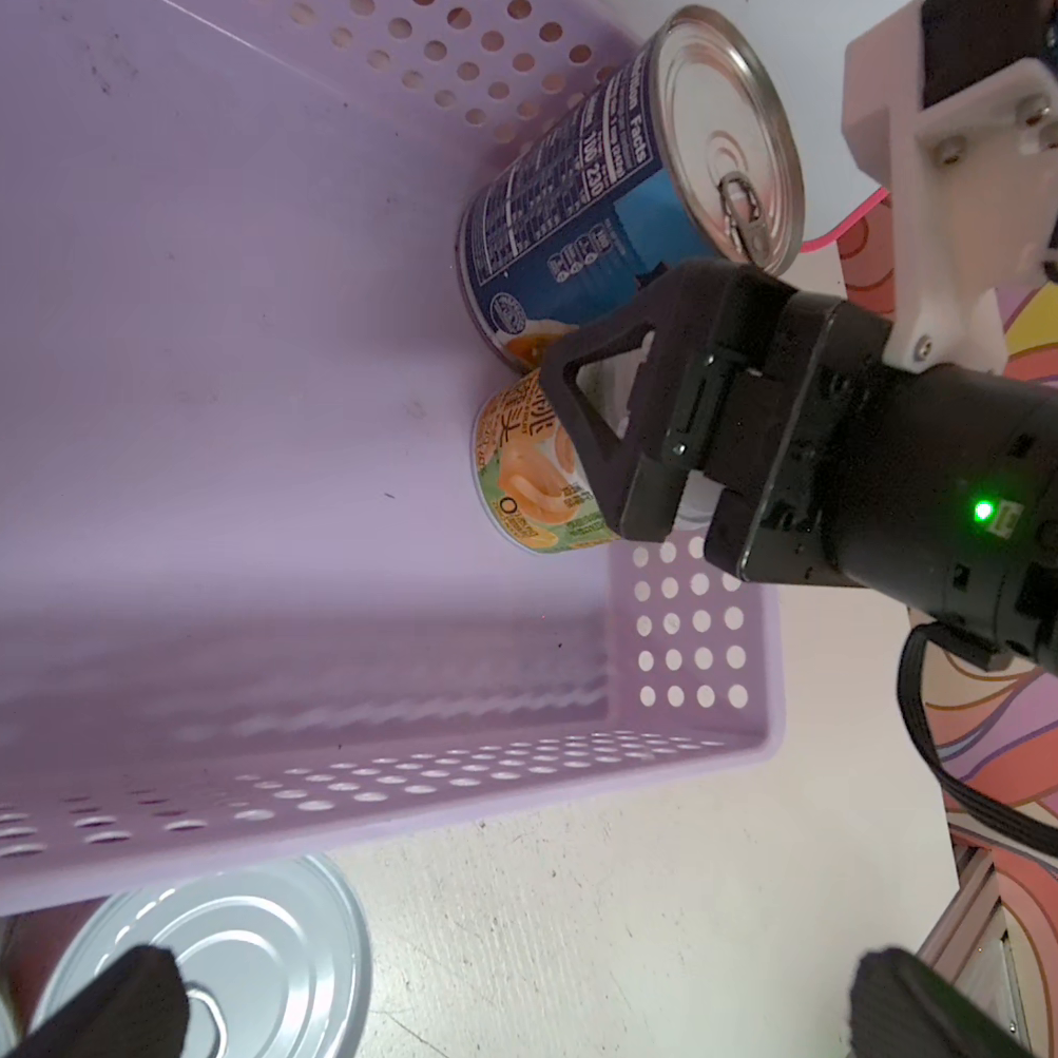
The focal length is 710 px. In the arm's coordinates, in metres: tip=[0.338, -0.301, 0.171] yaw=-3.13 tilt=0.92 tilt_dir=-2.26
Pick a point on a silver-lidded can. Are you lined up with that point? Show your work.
Silver-lidded can: pixel (256, 995)
Where the gripper would land if lowered straight down: (254, 878)
Gap right in the picture ~ 0.003 m
Gap up in the picture ~ -0.025 m
Picture right, in the arm's axes = (cos(yaw), sin(yaw)) = (cos(-3.13), sin(-3.13)) = (-1.000, -0.012)
Picture up, in the arm's axes = (-sin(yaw), cos(yaw)) = (0.012, -1.000)
Move = gap right * picture right + gap up * picture up = 0.003 * (-1.000, -0.012) + (-0.025) * (0.012, -1.000) = (-0.003, 0.025) m
Goal = tip + move = (0.338, -0.301) + (-0.003, 0.025) = (0.335, -0.276) m
Length of the move = sqrt((-0.003)**2 + 0.025**2) = 0.025 m
Lined up (within 0.02 m)? 0.025 >= 0.02, so no
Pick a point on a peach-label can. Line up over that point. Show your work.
Peach-label can: pixel (524, 481)
Where the gripper would land if lowered straight down: (254, 878)
Gap right in the picture ~ 0.107 m
Gap up in the picture ~ 0.120 m
Picture right, in the arm's axes = (cos(yaw), sin(yaw)) = (cos(-3.13), sin(-3.13)) = (-1.000, -0.012)
Picture up, in the arm's axes = (-sin(yaw), cos(yaw)) = (0.012, -1.000)
Move = gap right * picture right + gap up * picture up = 0.107 * (-1.000, -0.012) + 0.120 * (0.012, -1.000) = (-0.106, -0.121) m
Goal = tip + move = (0.338, -0.301) + (-0.106, -0.121) = (0.232, -0.422) m
Length of the move = sqrt((-0.106)**2 + (-0.121)**2) = 0.161 m
Already lined up (within 0.02 m)? 0.161 >= 0.02, so no
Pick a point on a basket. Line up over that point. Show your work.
Basket: pixel (704, 749)
Where the gripper would land if lowered straight down: (254, 878)
Gap right in the picture ~ 0.159 m
Gap up in the picture ~ 0.024 m
Picture right, in the arm's axes = (cos(yaw), sin(yaw)) = (cos(-3.13), sin(-3.13)) = (-1.000, -0.012)
Picture up, in the arm's axes = (-sin(yaw), cos(yaw)) = (0.012, -1.000)
Move = gap right * picture right + gap up * picture up = 0.159 * (-1.000, -0.012) + 0.024 * (0.012, -1.000) = (-0.159, -0.026) m
Goal = tip + move = (0.338, -0.301) + (-0.159, -0.026) = (0.179, -0.327) m
Length of the move = sqrt((-0.159)**2 + (-0.026)**2) = 0.161 m
Already lined up (within 0.02 m)? 0.161 >= 0.02, so no
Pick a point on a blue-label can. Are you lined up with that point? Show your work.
Blue-label can: pixel (594, 217)
Where the gripper would land if lowered straight down: (254, 878)
Gap right in the picture ~ 0.099 m
Gap up in the picture ~ 0.196 m
Picture right, in the arm's axes = (cos(yaw), sin(yaw)) = (cos(-3.13), sin(-3.13)) = (-1.000, -0.012)
Picture up, in the arm's axes = (-sin(yaw), cos(yaw)) = (0.012, -1.000)
Move = gap right * picture right + gap up * picture up = 0.099 * (-1.000, -0.012) + 0.196 * (0.012, -1.000) = (-0.097, -0.197) m
Goal = tip + move = (0.338, -0.301) + (-0.097, -0.197) = (0.241, -0.498) m
Length of the move = sqrt((-0.097)**2 + (-0.197)**2) = 0.220 m
Lined up (within 0.02 m)? 0.220 >= 0.02, so no
